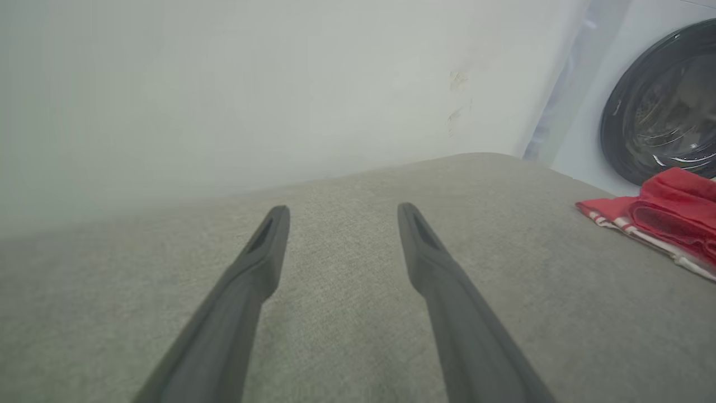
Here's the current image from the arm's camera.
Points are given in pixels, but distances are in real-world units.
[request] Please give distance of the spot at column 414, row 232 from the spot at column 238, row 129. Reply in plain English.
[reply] The distance separating the spot at column 414, row 232 and the spot at column 238, row 129 is roughly 15.1 in.
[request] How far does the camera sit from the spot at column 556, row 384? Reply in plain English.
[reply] The camera sees the spot at column 556, row 384 at a depth of 5.3 in.
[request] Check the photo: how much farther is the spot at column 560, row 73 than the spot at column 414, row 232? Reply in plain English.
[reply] Behind the spot at column 414, row 232, at a greater camera distance, sits the spot at column 560, row 73, by 23.1 in.
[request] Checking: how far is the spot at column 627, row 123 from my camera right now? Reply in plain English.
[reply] The distance between the camera and the spot at column 627, row 123 comes out to 27.6 in.
